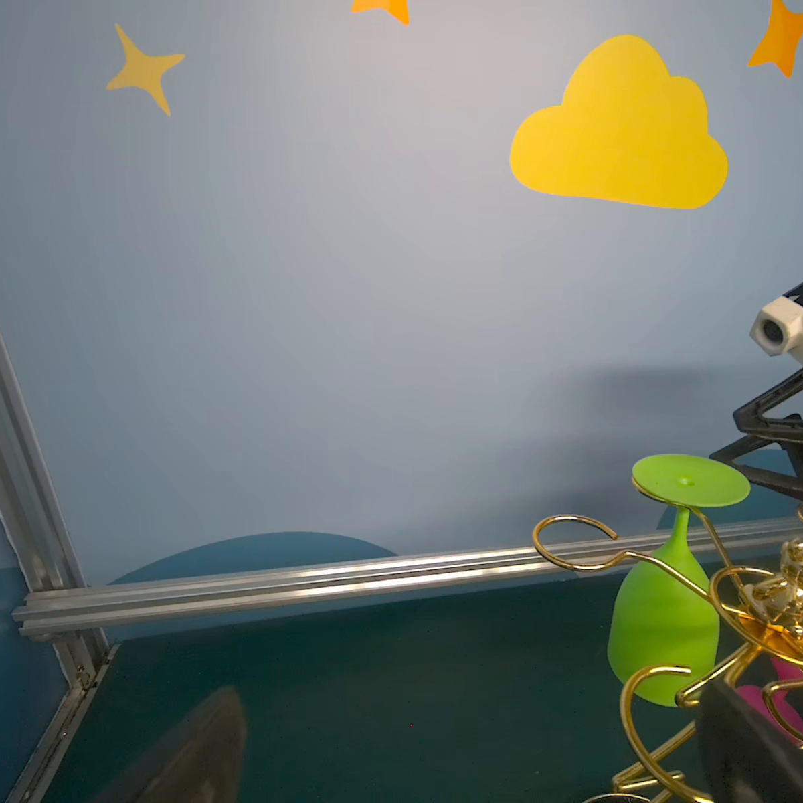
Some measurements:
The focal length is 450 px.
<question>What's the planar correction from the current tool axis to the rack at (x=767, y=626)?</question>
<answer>5.6 inches to the right; 3.0 inches down.</answer>
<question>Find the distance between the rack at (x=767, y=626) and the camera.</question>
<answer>Around 8.3 inches.</answer>
